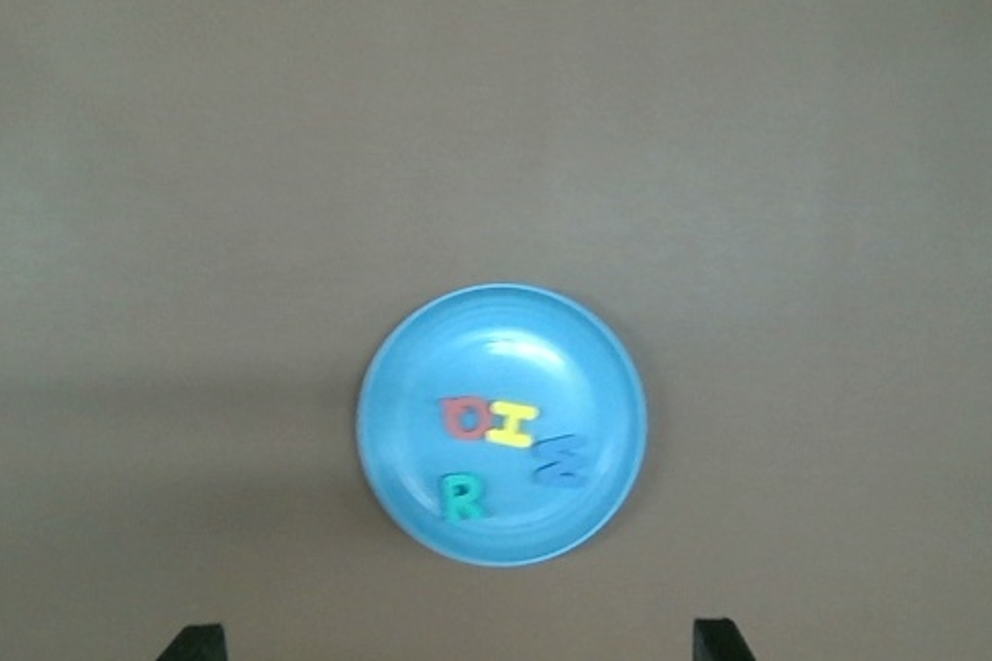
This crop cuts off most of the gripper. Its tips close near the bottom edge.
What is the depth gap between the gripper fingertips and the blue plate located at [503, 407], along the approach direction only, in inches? 15.6 inches
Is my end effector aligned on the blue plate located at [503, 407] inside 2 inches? Yes
